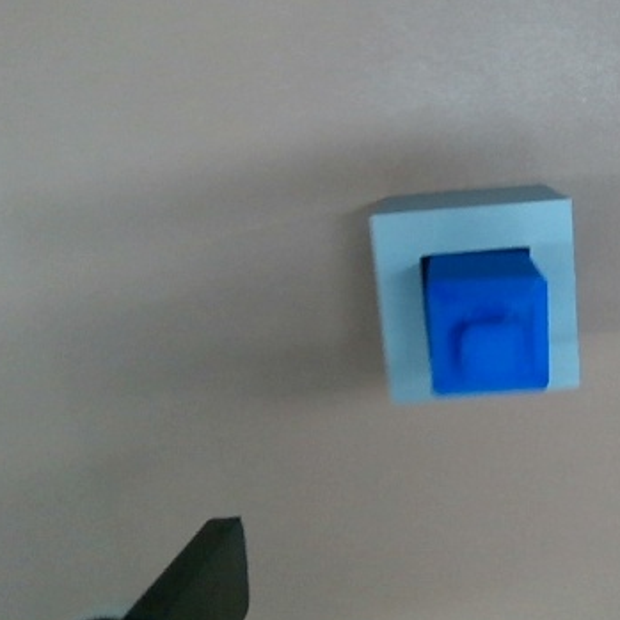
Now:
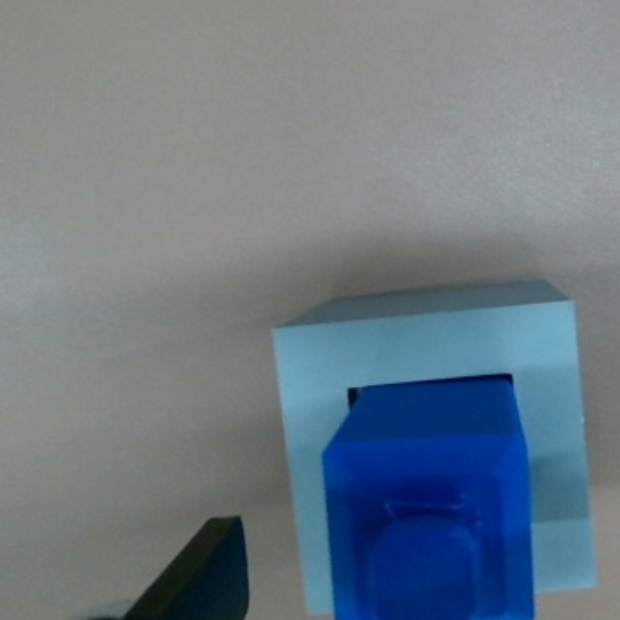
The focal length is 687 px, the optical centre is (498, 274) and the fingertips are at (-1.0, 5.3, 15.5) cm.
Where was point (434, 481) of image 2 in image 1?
[495, 304]
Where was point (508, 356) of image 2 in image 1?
[527, 236]
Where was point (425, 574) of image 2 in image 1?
[492, 353]
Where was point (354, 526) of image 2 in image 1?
[447, 329]
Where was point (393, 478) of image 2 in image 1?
[469, 304]
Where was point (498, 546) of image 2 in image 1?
[532, 339]
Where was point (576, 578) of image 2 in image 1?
[568, 378]
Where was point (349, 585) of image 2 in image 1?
[445, 361]
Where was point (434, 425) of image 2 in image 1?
[490, 274]
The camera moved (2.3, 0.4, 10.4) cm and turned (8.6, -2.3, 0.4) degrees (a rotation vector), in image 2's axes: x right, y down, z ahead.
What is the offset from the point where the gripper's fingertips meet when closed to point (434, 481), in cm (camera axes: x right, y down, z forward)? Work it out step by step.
Match in image 1: (495, 304)
Lens distortion: small
Corrected for the turn = (495, 304) rotated by (-8.6, 2.3, -0.4) degrees = (523, 409)
Parallax in x = 523 − 434 = 89 px
Pixels from centre = 523 − 498 = 25 px
Depth = (focal length × move right − pixels from centre × move ahead) / parallax = (687 × 2.3 − 25 × 10.4) / 89 = (1580.1 − 260) / 89 = 1320.1 / 89 = 14.8 cm
Right of the camera = (x − centre x) × depth / focal length = (434 − 498) × 14.8 / 687 = -1.4 cm
Down from the camera = (y − centre y) × depth / focal length = (481 − 274) × 14.8 / 687 = 4.5 cm
Offset = (right, down, depth) − fingertips = (-1.4, 4.5, 14.8) − (-1.0, 5.3, 15.5) = (-0.4, -0.8, -0.7) cm
Between the fingers? yes
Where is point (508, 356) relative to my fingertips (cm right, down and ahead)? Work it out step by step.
Match in image 1: (527, 236)
Lens distortion: small
Corrected for the turn = (527, 236) rotated by (-8.6, 2.3, -0.4) degrees = (555, 339)
Parallax in x = 555 − 508 = 47 px
Pixels from centre = 555 − 498 = 57 px
Depth = (focal length × move right − pixels from centre × move ahead) / parallax = (687 × 2.3 − 57 × 10.4) / 47 = (1580.1 − 592.8) / 47 = 987.3 / 47 = 21.0 cm
Right of the camera = (x − centre x) × depth / focal length = (508 − 498) × 21.0 / 687 = 0.3 cm
Down from the camera = (y − centre y) × depth / focal length = (356 − 274) × 21.0 / 687 = 2.5 cm
Offset = (right, down, depth) − fingertips = (0.3, 2.5, 21.0) − (-1.0, 5.3, 15.5) = (1.3, -2.8, 5.5) cm
Between the fingers? no
